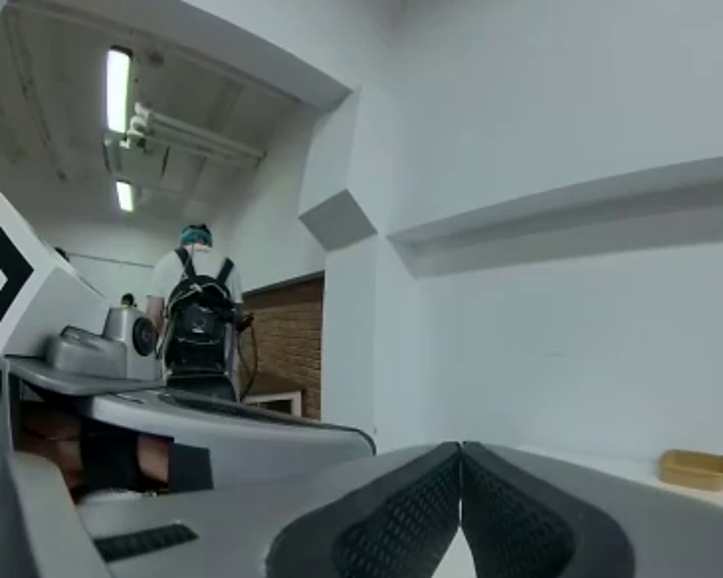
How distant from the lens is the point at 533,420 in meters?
0.742

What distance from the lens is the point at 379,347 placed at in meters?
1.103

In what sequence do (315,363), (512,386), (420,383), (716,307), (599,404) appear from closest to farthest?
(716,307)
(599,404)
(512,386)
(420,383)
(315,363)

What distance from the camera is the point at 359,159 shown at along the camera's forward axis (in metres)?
1.137

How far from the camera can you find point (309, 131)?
2245mm

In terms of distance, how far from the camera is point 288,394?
6.334 feet

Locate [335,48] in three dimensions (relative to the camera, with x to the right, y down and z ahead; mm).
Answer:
(-190, -1103, 1225)

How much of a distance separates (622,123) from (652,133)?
83 millimetres

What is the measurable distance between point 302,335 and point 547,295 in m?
1.650

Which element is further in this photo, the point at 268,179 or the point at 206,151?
the point at 206,151

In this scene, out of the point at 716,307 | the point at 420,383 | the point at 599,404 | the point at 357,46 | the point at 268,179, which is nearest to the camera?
the point at 716,307

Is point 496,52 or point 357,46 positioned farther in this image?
point 357,46

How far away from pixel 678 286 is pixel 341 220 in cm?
118.2

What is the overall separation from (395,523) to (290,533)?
3.0 cm

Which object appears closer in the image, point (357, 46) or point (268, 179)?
point (357, 46)

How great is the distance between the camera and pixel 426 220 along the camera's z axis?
39.07 inches

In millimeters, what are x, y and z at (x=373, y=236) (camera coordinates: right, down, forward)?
(42, -207, 1189)

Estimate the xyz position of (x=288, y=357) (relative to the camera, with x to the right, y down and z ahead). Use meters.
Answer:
(-0.543, 0.488, 2.231)

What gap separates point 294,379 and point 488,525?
2.183 m

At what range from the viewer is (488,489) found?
75 mm

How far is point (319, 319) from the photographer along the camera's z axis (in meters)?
1.903

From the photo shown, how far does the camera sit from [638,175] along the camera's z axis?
1.519ft

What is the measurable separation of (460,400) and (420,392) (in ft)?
0.635
